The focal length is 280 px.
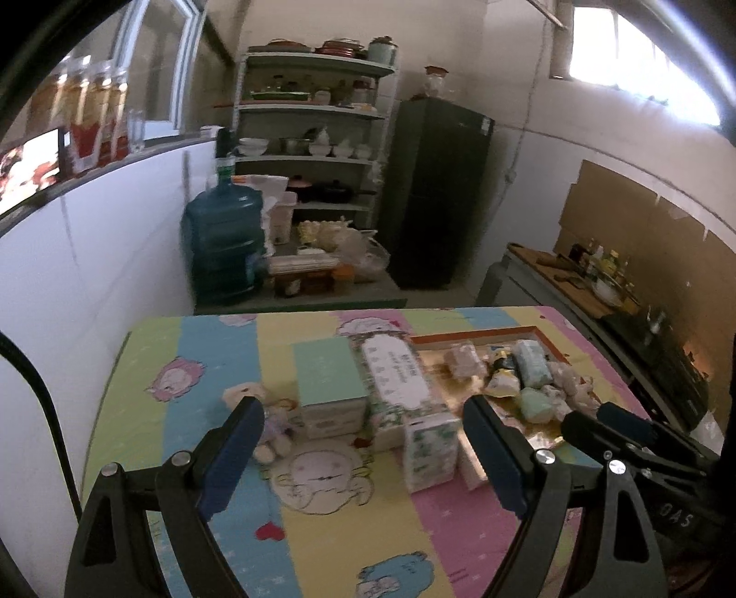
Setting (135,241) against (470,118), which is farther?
(470,118)

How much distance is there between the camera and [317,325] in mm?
444

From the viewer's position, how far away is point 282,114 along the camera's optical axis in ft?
5.061

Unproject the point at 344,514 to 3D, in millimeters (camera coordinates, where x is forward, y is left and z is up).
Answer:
(223, 19, -182)

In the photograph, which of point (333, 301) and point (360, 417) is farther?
point (333, 301)

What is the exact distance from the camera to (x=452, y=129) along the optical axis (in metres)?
1.472

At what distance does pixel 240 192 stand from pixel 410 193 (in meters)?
1.270

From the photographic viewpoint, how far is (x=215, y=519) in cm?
19.0

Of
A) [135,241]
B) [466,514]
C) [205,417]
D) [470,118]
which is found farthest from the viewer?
[470,118]

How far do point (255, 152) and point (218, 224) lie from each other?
3.493 ft

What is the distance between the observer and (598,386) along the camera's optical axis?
409mm

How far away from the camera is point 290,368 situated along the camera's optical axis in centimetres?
36.4

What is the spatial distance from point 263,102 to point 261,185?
777 millimetres

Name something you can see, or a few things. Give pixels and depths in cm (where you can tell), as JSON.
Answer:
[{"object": "small teddy bear", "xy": [269, 416]}, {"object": "mint-topped box", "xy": [329, 382], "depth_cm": 27.1}]

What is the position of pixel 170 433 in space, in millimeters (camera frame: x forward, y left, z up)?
(248, 222, -127)

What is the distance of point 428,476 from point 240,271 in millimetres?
863

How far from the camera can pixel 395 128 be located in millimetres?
1777

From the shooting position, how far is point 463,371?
1.200 ft
